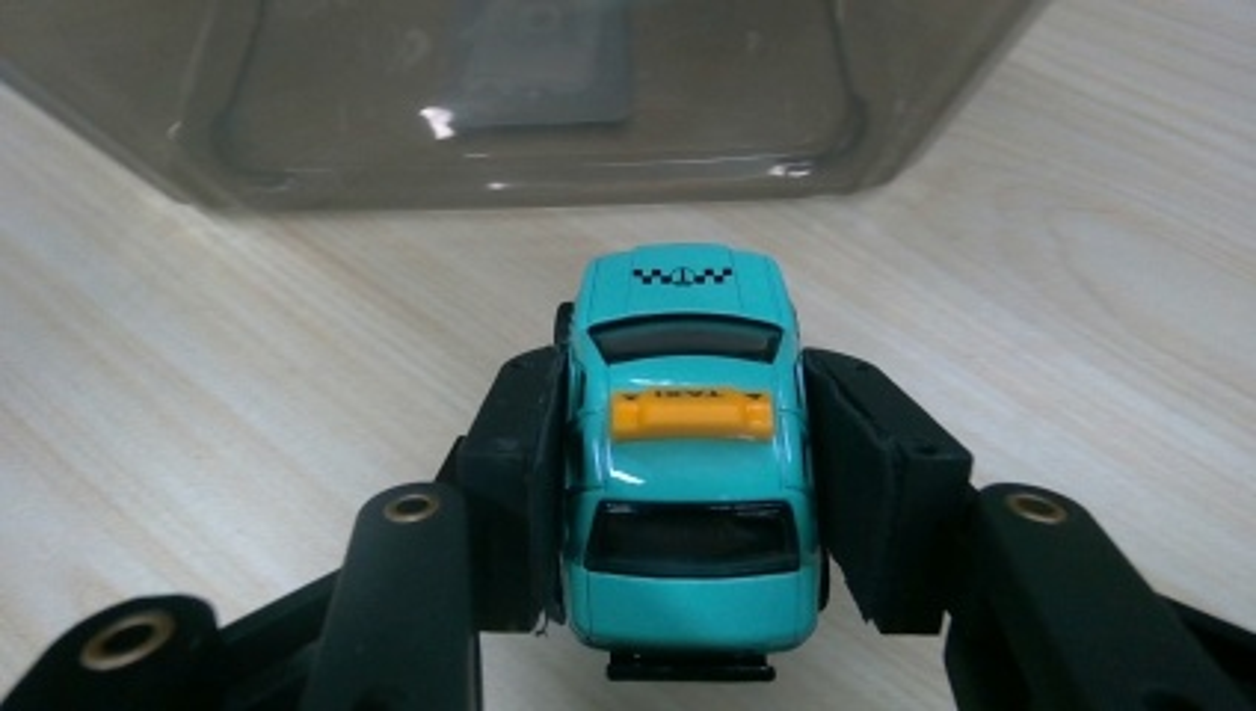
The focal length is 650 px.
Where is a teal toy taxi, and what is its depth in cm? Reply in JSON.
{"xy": [691, 546], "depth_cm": 7.6}
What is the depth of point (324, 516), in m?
0.14
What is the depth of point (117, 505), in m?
0.14
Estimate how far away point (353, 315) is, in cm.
15.3
